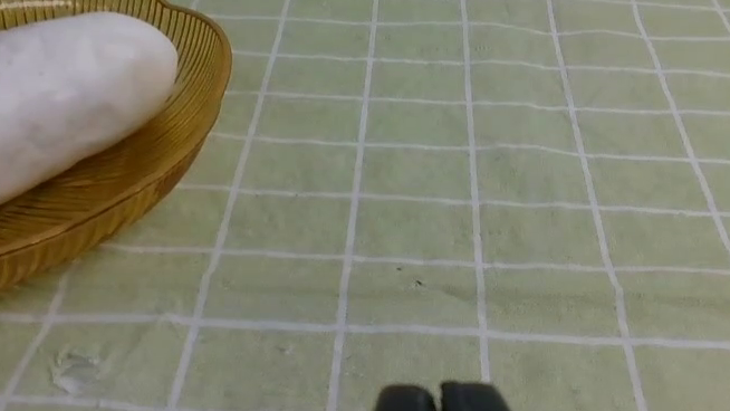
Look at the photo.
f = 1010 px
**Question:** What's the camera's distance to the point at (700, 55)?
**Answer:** roughly 526 millimetres

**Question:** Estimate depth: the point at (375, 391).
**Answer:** roughly 319 millimetres

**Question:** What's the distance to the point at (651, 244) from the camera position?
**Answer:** roughly 387 millimetres

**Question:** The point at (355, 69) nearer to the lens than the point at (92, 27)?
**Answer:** no

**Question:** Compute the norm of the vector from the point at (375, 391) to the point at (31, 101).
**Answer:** roughly 161 millimetres

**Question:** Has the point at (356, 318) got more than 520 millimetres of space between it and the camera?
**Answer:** no

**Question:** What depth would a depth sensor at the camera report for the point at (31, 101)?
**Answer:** roughly 365 millimetres

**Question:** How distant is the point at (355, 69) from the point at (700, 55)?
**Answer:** roughly 183 millimetres

